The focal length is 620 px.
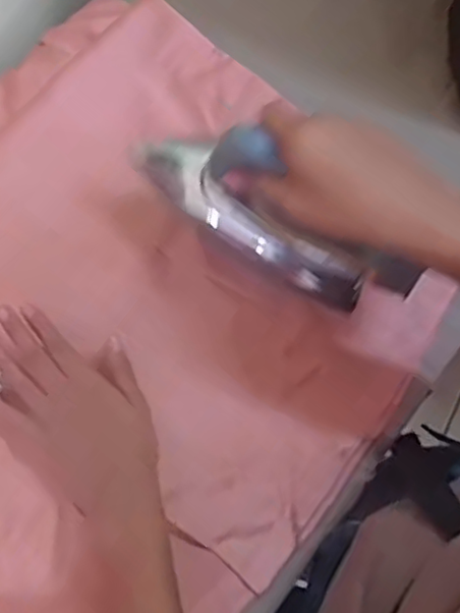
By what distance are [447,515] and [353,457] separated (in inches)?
4.39

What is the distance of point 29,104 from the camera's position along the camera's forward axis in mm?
552

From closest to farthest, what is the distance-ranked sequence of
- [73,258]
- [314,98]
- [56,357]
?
[56,357], [73,258], [314,98]

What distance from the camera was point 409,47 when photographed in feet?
2.02

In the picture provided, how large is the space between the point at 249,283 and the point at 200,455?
0.475 ft

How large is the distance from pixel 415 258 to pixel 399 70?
313 millimetres

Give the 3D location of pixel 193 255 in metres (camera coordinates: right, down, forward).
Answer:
(-0.034, -0.049, 0.554)

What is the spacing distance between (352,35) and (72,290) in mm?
383

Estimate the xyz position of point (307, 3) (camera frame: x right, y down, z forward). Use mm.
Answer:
(82, -320, 625)

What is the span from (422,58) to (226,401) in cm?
38.3

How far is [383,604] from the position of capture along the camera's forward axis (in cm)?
42.1

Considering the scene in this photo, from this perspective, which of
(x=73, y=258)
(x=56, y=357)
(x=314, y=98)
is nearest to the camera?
(x=56, y=357)

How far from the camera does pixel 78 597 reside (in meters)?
0.47

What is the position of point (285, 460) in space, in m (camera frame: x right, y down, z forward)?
(0.037, 0.112, 0.531)

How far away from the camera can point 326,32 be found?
0.63 m

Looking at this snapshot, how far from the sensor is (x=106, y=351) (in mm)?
503

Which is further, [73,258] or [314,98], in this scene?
[314,98]

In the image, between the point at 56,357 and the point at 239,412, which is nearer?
the point at 56,357

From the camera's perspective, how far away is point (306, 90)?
2.136 feet

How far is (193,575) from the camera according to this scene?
0.64 metres

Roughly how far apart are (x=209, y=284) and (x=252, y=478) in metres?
0.15

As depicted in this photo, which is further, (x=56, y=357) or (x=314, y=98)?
(x=314, y=98)

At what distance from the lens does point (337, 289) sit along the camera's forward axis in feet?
1.64
